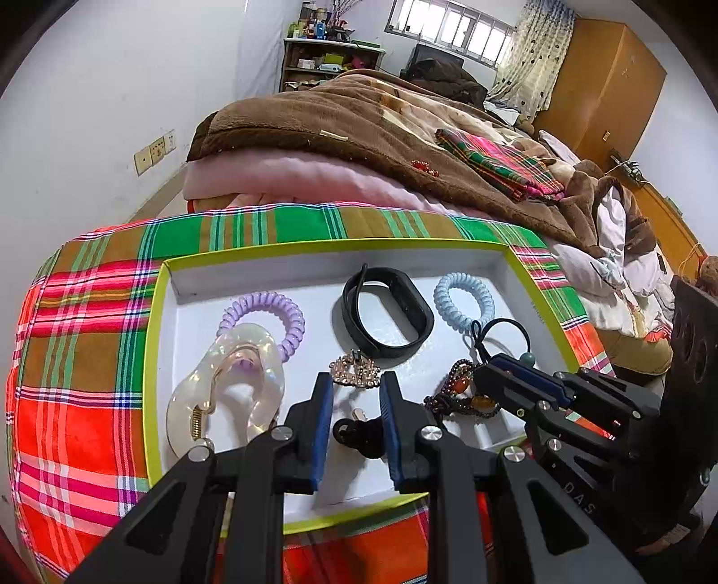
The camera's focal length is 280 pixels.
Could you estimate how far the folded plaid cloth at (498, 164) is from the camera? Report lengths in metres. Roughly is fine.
Approximately 0.52 metres.
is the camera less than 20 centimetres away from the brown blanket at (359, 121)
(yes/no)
No.
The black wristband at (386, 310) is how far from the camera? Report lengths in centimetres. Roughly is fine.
19 centimetres, roughly.
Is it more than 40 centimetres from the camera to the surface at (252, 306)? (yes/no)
No.
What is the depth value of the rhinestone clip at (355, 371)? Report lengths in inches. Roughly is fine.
Around 6 inches.
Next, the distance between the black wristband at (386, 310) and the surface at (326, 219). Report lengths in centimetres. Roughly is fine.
Just about 10 centimetres.
